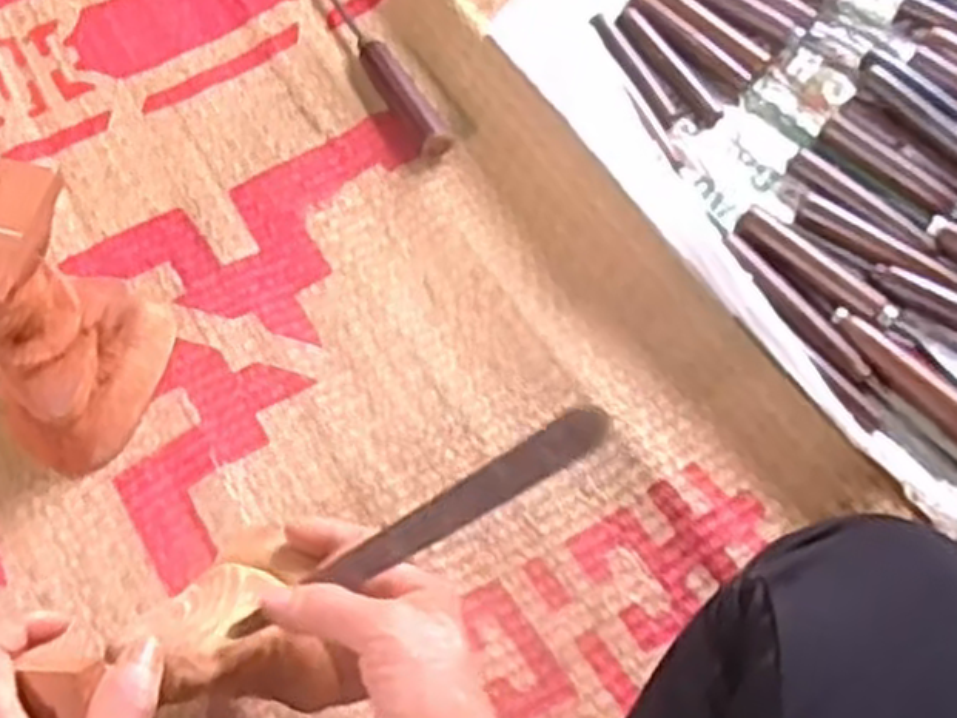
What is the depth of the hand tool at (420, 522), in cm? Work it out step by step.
Opposite edges: (242, 637), (601, 409)
Real size across the view ≈ 19.6 cm
Size in pixels = √((601 - 242)² + (637 - 409)²) = 425 px
Focal length ≈ 1120 px
Depth = focal length × real size / size in pixels = 1120 × 19.6 / 425 = 51.7 cm
